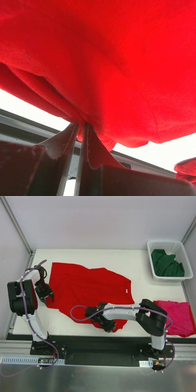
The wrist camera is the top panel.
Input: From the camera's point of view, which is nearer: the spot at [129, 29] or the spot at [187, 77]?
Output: the spot at [129, 29]
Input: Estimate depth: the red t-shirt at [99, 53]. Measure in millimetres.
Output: 95 millimeters
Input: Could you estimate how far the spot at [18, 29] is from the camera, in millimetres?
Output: 78 millimeters
